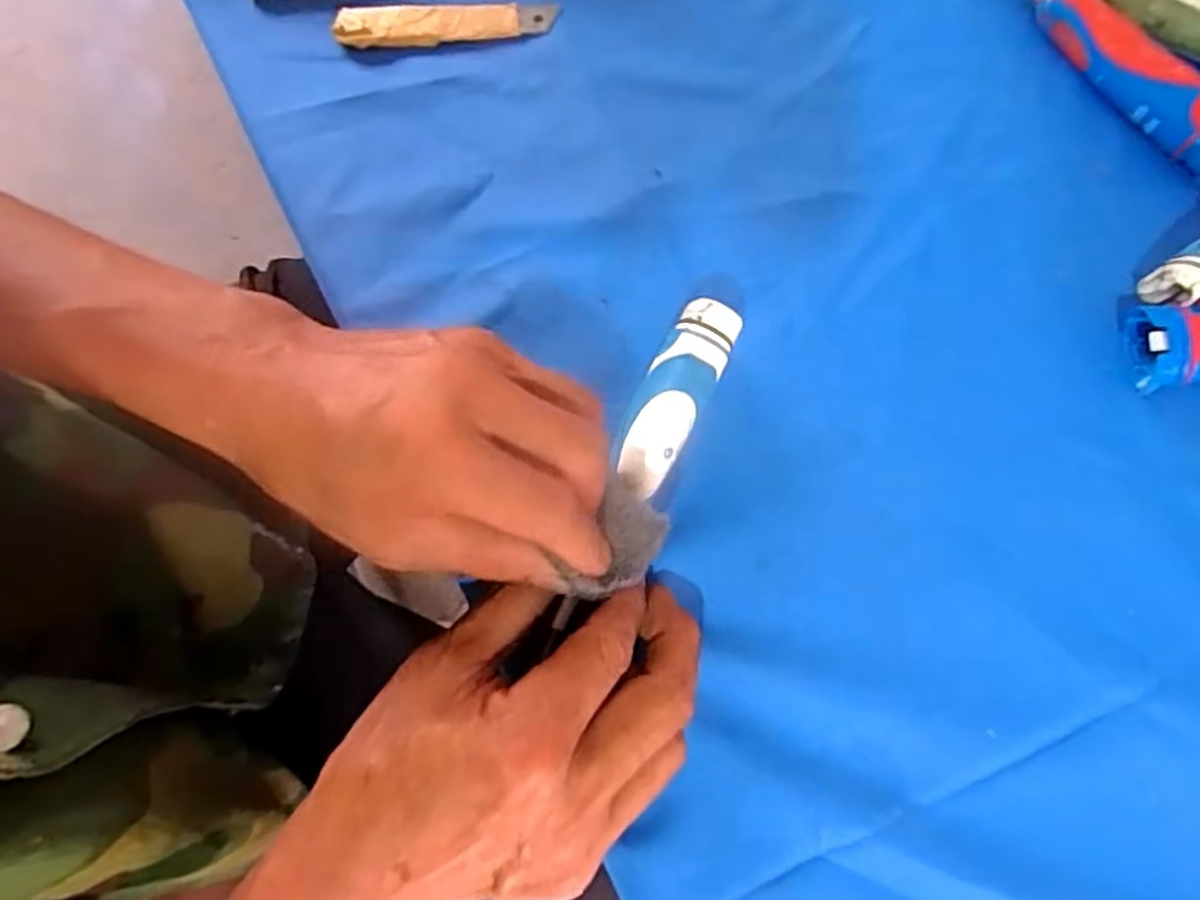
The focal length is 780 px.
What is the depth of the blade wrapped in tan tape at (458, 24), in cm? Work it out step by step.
Opposite edges: (331, 27), (553, 24)
Actual size ≈ 11.4 cm
Size in pixels = sqrt((553 - 331)^2 + (27 - 24)^2) = 222 px
Depth = focal length * actual size / size in pixels = 780 * 11.4 / 222 = 40.1 cm
